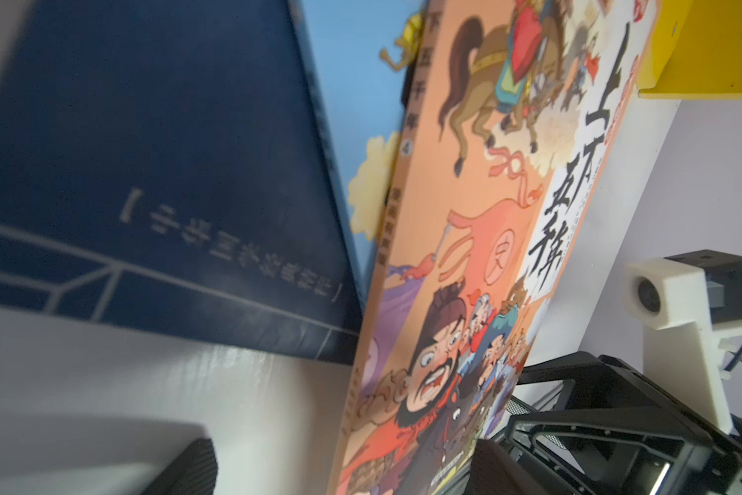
1. Does the orange book near (x=528, y=56) lie on the left-hand or right-hand side of the gripper?
Right, judging by the image.
2. Which way and how far, horizontally and vertically, to line the fingers up with the navy book near (x=138, y=202)?
3.2 cm left and 7.4 cm up in the gripper's own frame.
3. Needed: the hand-frame displacement taking the fingertips to the light blue book near (x=357, y=26).
The move is 0.3 cm right, 9.7 cm up and 0.6 cm forward.
4. What forward advance puts the fingertips level with the orange book near (x=528, y=56)?
3.9 cm in the pointing direction.
